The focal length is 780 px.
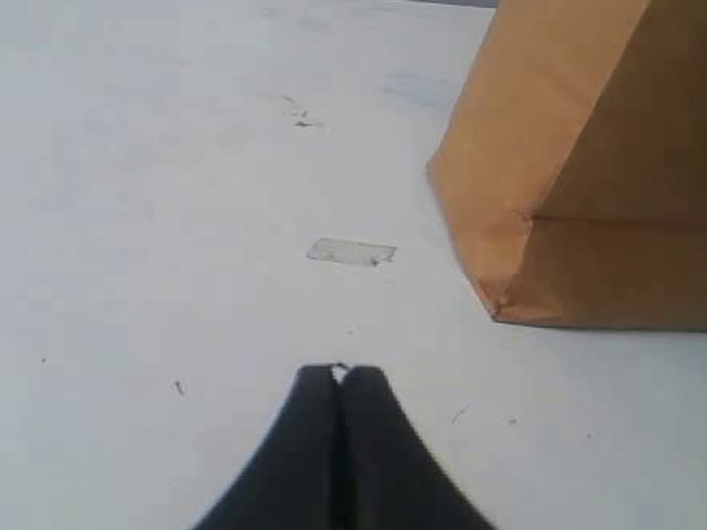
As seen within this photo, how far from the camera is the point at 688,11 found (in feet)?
0.983

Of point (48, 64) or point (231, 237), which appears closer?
point (231, 237)

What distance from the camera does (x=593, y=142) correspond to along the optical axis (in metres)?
0.342

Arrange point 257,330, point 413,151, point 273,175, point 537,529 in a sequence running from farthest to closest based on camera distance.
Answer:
point 413,151, point 273,175, point 257,330, point 537,529

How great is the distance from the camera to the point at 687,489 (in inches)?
14.16

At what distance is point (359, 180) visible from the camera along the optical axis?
1.619 ft

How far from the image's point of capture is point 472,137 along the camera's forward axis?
440mm

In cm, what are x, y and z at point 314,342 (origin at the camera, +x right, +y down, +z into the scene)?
(-1.8, 3.6, 37.0)

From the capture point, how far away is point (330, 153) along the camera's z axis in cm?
51.2

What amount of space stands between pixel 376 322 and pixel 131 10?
368mm

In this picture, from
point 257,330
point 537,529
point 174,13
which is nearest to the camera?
point 537,529

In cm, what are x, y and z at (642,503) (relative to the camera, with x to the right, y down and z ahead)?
(12.2, 10.1, 34.6)

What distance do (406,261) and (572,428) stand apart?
124 millimetres

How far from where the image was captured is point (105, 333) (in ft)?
1.122

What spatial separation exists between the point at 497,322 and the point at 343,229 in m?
0.100

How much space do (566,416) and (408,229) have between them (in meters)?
0.143

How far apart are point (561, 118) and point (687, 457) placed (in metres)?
0.166

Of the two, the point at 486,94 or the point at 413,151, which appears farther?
the point at 413,151

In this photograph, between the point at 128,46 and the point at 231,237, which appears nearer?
the point at 231,237

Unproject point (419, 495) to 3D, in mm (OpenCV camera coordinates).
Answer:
(7, 24, 83)

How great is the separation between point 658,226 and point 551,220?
0.057 metres

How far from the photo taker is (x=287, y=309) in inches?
15.11

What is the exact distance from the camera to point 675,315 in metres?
0.435
